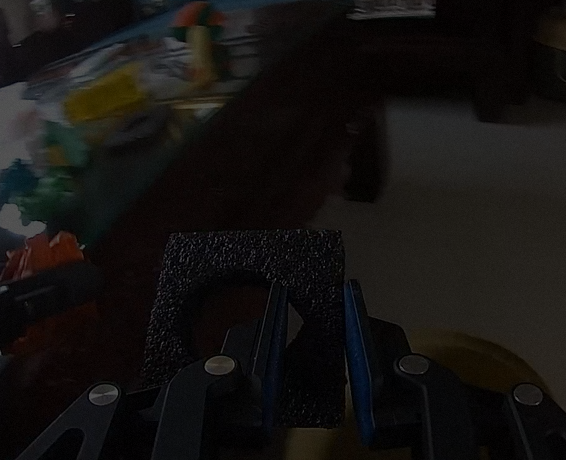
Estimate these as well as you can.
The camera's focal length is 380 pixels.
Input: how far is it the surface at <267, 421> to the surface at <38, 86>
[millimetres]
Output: Around 1197 mm
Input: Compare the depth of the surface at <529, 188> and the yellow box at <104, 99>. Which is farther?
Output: The surface at <529, 188>
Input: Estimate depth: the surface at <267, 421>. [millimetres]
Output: Around 68 mm
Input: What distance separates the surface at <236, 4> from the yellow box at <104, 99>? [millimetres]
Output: Around 1130 mm
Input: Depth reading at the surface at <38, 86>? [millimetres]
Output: Around 901 mm
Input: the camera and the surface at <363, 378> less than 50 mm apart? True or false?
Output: False
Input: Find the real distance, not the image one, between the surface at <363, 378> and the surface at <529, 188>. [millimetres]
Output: Around 988 mm
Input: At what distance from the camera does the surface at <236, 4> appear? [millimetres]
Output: Around 1312 mm
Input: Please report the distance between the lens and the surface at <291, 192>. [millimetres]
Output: Around 521 mm
